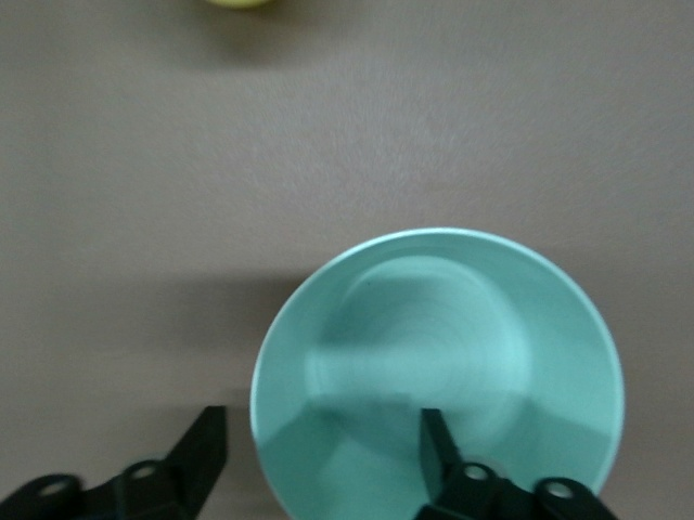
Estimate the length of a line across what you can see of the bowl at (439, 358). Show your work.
True span ~ 11.6 cm
Edges: (254, 374), (621, 374)
Span in pixels = 621 - 254 = 367 px
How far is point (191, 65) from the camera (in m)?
0.161
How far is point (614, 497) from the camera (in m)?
0.183
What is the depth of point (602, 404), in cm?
13.4
